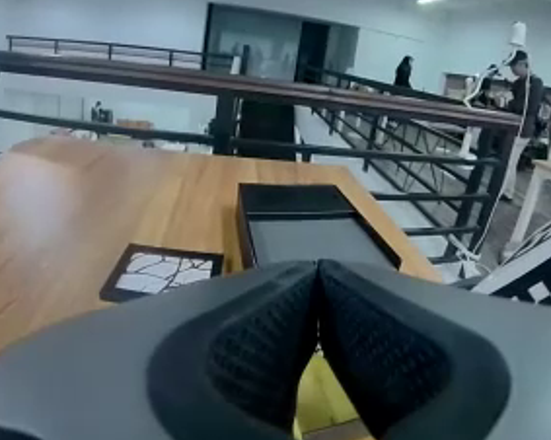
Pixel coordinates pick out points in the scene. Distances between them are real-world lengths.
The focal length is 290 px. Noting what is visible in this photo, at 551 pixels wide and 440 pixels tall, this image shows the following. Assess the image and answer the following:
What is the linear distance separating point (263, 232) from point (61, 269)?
12.19 inches

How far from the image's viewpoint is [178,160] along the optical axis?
0.85m

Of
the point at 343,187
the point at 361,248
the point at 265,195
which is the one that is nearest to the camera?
the point at 361,248

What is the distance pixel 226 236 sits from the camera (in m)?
0.58

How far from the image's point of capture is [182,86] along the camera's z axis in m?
0.94

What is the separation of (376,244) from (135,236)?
1.361 ft

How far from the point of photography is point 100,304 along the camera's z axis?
385mm

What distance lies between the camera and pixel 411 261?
57.8cm

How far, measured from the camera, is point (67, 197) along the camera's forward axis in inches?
22.59

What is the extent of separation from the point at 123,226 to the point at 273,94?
0.66 metres

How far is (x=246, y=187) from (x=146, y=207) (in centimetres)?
21.8

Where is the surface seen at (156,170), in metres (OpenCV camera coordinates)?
(-0.319, -0.120, 0.773)

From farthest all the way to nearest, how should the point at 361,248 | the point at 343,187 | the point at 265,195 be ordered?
the point at 343,187 > the point at 265,195 > the point at 361,248

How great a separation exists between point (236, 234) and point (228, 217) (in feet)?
0.20

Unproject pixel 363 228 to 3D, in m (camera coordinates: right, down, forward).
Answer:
(0.154, 0.020, 0.523)

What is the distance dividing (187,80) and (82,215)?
60.9 centimetres

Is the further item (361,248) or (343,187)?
(343,187)

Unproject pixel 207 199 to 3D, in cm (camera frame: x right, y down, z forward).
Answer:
(-15.7, -4.3, 69.1)

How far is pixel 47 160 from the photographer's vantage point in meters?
0.69

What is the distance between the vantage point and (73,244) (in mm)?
465

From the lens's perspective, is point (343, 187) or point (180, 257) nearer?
point (180, 257)

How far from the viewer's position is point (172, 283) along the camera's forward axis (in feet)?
1.42
